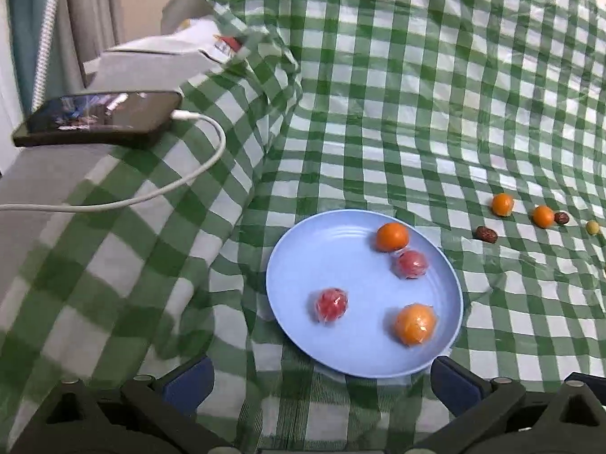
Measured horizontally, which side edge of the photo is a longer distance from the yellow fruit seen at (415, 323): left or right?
Left.
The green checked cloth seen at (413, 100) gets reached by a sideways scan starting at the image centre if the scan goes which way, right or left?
Right.
